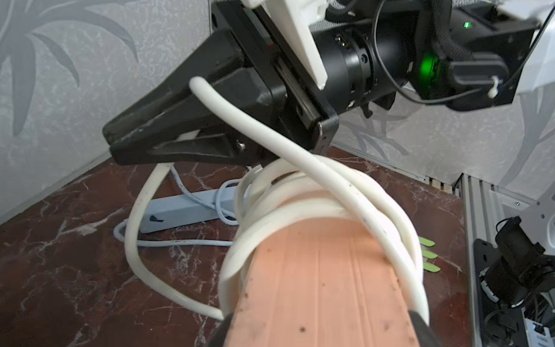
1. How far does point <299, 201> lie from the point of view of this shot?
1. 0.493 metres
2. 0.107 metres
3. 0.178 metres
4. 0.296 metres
2
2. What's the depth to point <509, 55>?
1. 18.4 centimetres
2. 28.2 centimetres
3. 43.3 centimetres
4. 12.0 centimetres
1
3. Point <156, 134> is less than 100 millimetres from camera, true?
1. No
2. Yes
1
